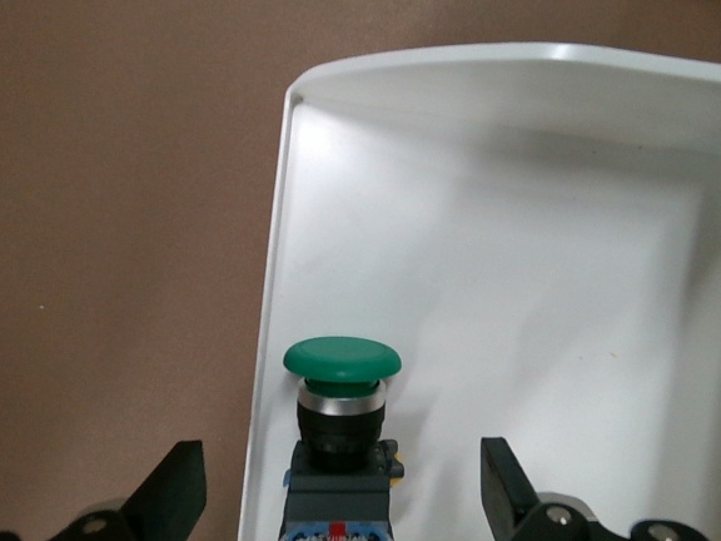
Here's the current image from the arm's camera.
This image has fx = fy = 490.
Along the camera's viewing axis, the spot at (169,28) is 25.4 centimetres out.
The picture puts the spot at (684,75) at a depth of 12.1 centimetres.
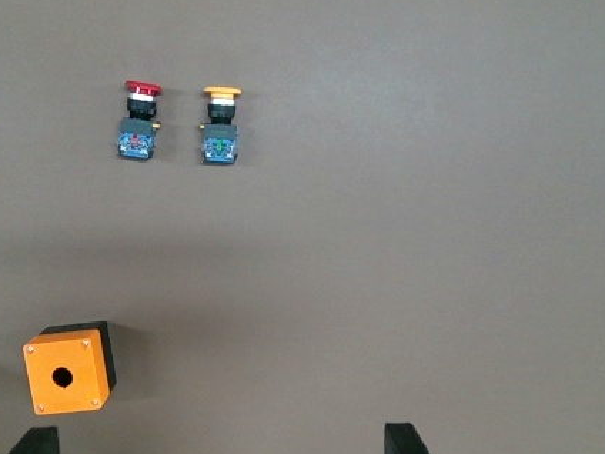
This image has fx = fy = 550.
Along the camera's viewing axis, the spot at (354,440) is 64.7 centimetres out.
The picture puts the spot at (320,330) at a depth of 62.6 centimetres.
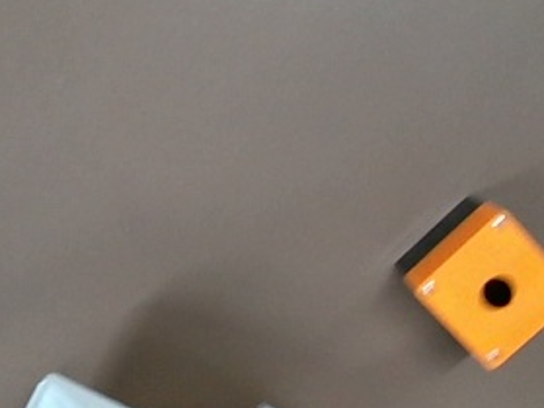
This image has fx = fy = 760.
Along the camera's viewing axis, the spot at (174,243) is 51.7 centimetres out.
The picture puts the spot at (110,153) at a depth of 50.3 centimetres.
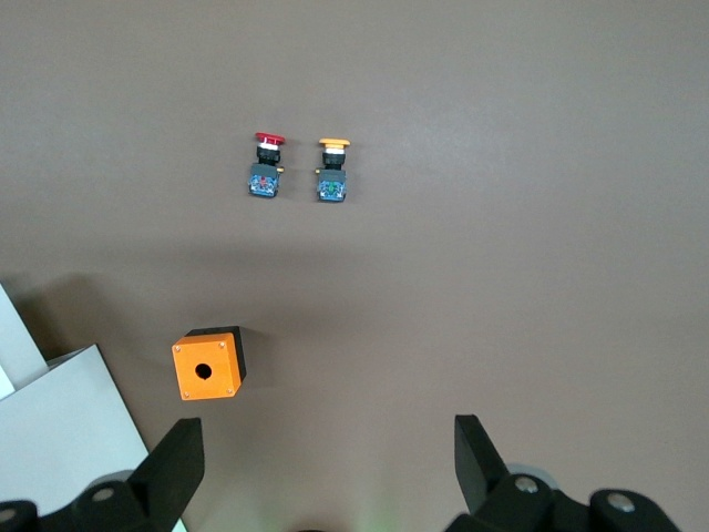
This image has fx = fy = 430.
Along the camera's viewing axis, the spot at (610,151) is 55.6 centimetres out.
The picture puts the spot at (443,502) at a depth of 65.8 centimetres.
